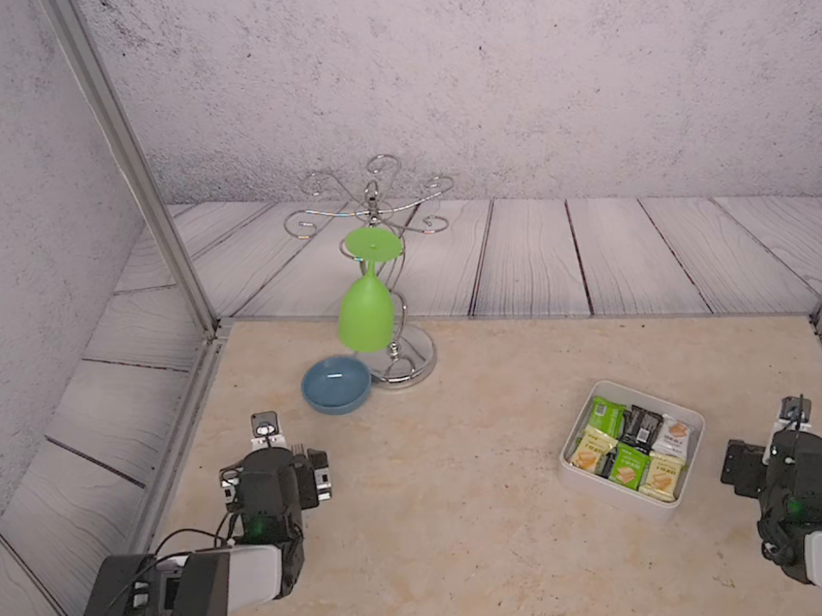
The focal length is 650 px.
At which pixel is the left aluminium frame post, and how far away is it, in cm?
(138, 165), 99.9 cm
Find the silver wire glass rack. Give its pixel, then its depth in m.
(403, 364), 1.186 m
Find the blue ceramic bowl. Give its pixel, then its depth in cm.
(335, 384), 111.6 cm
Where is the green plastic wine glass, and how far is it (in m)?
(365, 318), 0.932 m
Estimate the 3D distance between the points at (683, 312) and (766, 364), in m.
0.184
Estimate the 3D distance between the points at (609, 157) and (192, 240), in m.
0.725
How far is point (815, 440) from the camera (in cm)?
75.2
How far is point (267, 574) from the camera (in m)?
0.656
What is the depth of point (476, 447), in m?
1.053
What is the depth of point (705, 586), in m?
0.908
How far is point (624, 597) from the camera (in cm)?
89.5
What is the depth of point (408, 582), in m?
0.909
